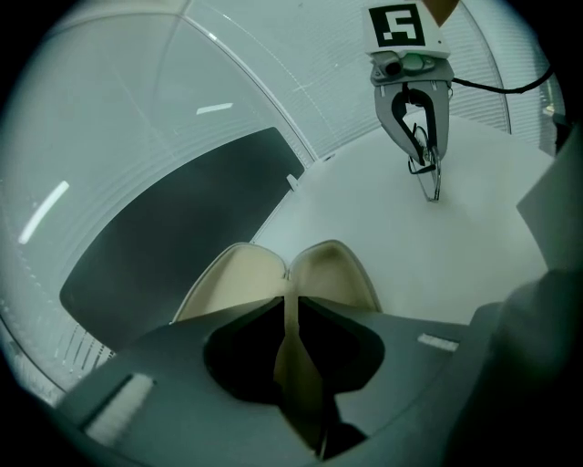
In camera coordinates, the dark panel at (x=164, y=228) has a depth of 200 mm.
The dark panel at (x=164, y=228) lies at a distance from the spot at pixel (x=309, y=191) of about 361 mm.
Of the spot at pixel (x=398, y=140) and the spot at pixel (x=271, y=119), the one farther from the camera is the spot at pixel (x=271, y=119).
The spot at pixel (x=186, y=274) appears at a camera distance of 216 mm.
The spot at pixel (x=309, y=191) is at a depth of 391 mm.
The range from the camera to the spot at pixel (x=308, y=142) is 715 mm.
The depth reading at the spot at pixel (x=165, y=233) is 200 mm.
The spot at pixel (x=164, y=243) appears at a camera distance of 196 mm.
